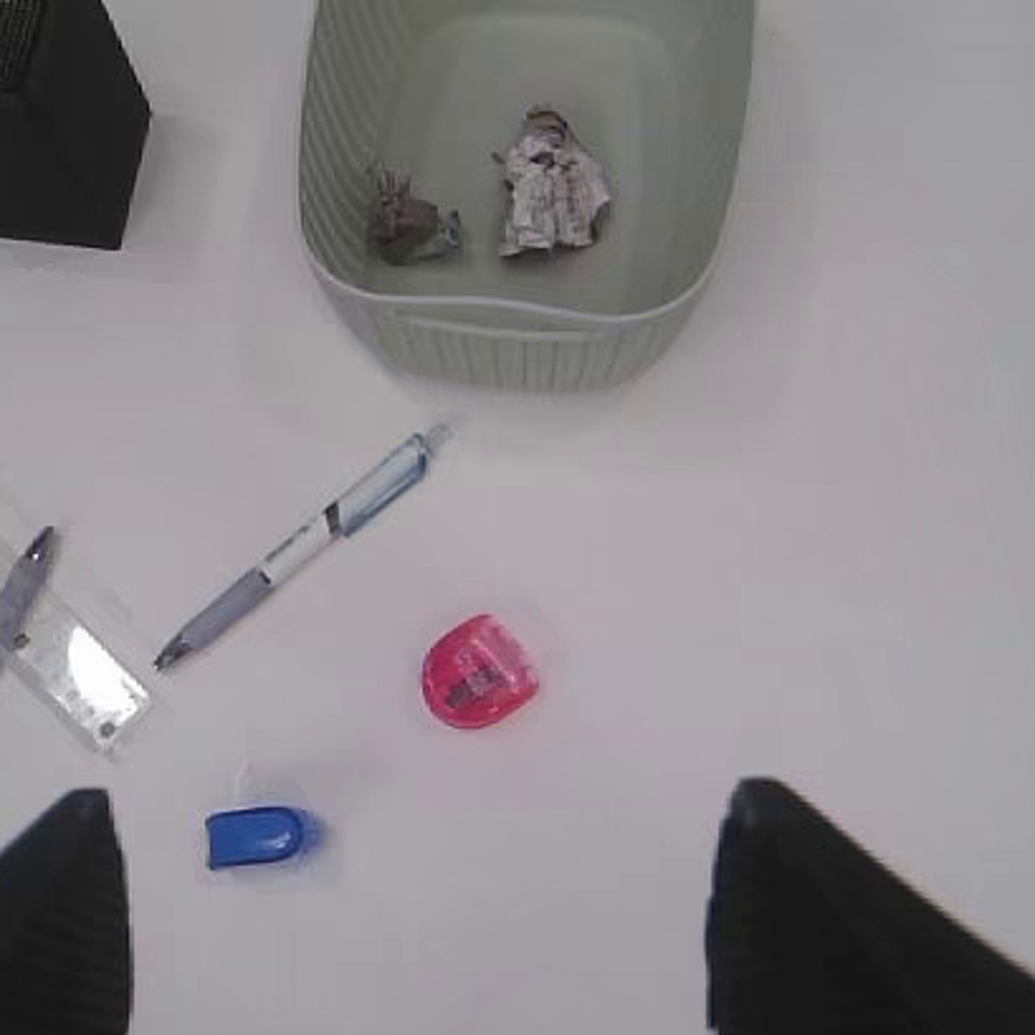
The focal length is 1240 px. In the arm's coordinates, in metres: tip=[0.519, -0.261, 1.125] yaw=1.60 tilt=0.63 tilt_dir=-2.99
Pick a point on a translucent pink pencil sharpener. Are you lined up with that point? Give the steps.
Translucent pink pencil sharpener: at (482, 676)
Where the gripper would land if lowered vertically: (478, 811)
Gap right in the picture ≈ 0.002 m
Gap up in the picture ≈ 0.049 m
Picture right, in the arm's axes = (cos(yaw), sin(yaw)) = (cos(1.60), sin(1.60)) = (-0.029, 1.000)
Picture up, in the arm's axes = (-sin(yaw), cos(yaw)) = (-1.000, -0.029)
Move = gap right * picture right + gap up * picture up = 0.002 * (-0.029, 1.000) + 0.049 * (-1.000, -0.029) = (-0.049, 0.001) m
New position = tip + move = (0.519, -0.261) + (-0.049, 0.001) = (0.470, -0.260) m
Length of the move = sqrt((-0.049)^2 + 0.001^2) = 0.049 m
Lined up (within 0.02 m)? 0.049 >= 0.02, so no
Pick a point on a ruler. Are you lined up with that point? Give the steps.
Ruler: at (59, 659)
Where the gripper would land if lowered vertically: (478, 811)
Gap right in the picture ≈ -0.163 m
Gap up in the picture ≈ 0.060 m
Picture right, in the arm's axes = (cos(yaw), sin(yaw)) = (cos(1.60), sin(1.60)) = (-0.029, 1.000)
Picture up, in the arm's axes = (-sin(yaw), cos(yaw)) = (-1.000, -0.029)
Move = gap right * picture right + gap up * picture up = -0.163 * (-0.029, 1.000) + 0.060 * (-1.000, -0.029) = (-0.055, -0.165) m
New position = tip + move = (0.519, -0.261) + (-0.055, -0.165) = (0.464, -0.426) m
Length of the move = sqrt((-0.055)^2 + (-0.165)^2) = 0.174 m
Lined up (within 0.02 m)? 0.174 >= 0.02, so no
